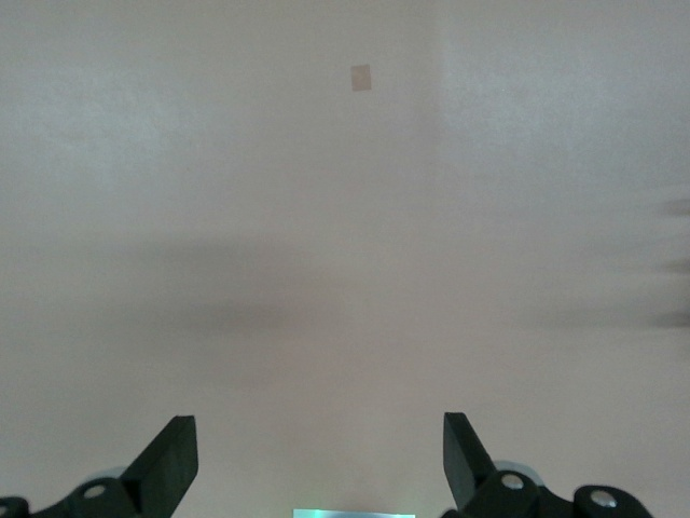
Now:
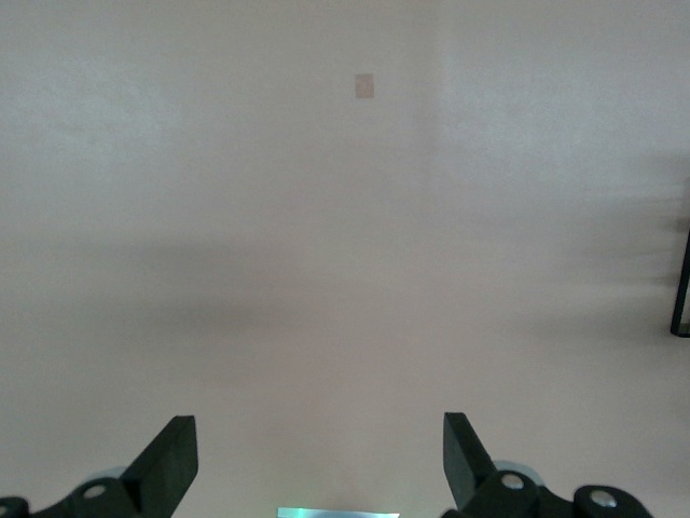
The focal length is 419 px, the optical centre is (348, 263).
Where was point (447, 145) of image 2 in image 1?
[450, 134]
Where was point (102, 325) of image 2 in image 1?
[112, 331]
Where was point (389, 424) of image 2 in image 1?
[402, 423]
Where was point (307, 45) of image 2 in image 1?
[301, 39]
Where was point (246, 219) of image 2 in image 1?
[247, 220]
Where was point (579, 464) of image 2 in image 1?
[602, 461]
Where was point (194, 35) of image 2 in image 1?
[186, 35]
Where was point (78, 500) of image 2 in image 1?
on the gripper
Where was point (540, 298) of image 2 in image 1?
[555, 290]
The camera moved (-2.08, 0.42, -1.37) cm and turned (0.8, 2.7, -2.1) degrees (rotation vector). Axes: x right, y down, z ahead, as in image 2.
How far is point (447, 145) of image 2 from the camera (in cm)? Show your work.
Same point in image 1: (450, 134)
Lens distortion: small
Without the rotation = (450, 134) rotated by (-0.8, -2.7, 2.1) degrees = (433, 145)
Disparity in x = 433 − 447 = -14 px
Pixels from centre = 433 − 348 = 85 px
Depth = (focal length × move right − pixels from centre × move ahead) ÷ disparity = (419 × (-2.08) − 85 × (-1.37)) ÷ (-14) = (-871.52 − (-116.45)) ÷ (-14) = -755.07 ÷ (-14) = 53.9 cm
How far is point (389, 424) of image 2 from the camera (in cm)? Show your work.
Same point in image 1: (402, 423)
Lens distortion: small
Without the rotation = (402, 423) rotated by (-0.8, -2.7, 2.1) degrees = (376, 430)
Disparity in x = 376 − 389 = -13 px
Pixels from centre = 376 − 348 = 28 px
Depth = (focal length × move right − pixels from centre × move ahead) ÷ disparity = (419 × (-2.08) − 28 × (-1.37)) ÷ (-13) = (-871.52 − (-38.36)) ÷ (-13) = -833.16 ÷ (-13) = 64.1 cm
